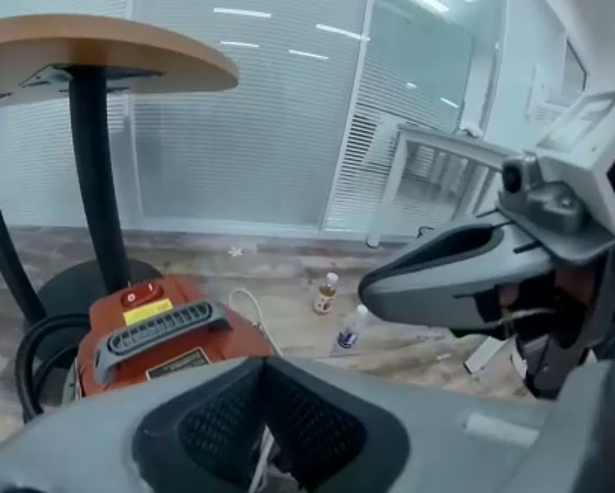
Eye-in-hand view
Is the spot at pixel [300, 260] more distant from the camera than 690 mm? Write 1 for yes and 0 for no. 1
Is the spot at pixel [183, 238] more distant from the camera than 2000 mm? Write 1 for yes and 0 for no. 0
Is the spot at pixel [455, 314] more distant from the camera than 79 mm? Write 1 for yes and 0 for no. 1
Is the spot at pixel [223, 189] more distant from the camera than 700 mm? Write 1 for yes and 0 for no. 1
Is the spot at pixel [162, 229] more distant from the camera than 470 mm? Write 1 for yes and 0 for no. 1
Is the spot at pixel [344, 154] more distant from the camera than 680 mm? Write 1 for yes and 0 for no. 1
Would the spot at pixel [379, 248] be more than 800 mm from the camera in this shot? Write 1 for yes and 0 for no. 1
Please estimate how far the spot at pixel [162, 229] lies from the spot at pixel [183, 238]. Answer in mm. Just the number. 161
